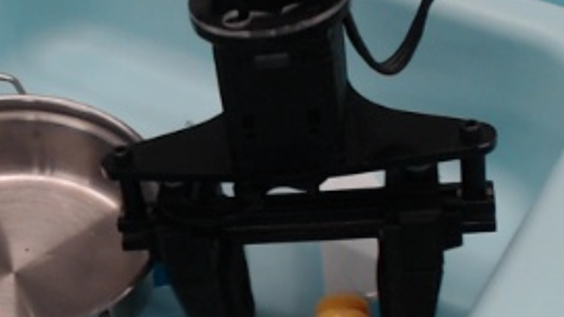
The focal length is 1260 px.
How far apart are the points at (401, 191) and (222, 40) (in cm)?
6.8
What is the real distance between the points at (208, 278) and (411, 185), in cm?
6.0
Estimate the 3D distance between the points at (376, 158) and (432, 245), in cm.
2.8
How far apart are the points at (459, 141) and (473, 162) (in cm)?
0.8
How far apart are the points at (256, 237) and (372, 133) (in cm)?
4.3
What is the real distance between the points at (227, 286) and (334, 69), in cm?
7.6
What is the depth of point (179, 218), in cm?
33.7
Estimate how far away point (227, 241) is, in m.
0.344
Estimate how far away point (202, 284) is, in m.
0.342
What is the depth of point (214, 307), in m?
0.346
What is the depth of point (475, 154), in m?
0.320
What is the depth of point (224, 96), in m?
0.312
